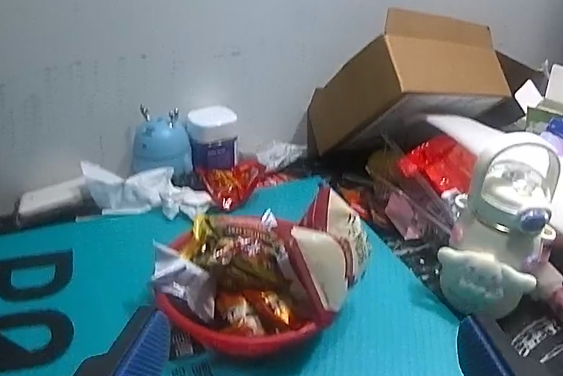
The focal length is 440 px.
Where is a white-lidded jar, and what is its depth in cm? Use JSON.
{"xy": [213, 128], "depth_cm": 60.4}
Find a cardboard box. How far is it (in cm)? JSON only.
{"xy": [428, 63], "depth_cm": 56.5}
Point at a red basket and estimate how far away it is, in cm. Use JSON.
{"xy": [217, 339], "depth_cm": 33.0}
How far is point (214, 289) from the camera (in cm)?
37.9
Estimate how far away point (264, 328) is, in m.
0.36
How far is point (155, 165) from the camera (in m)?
0.57
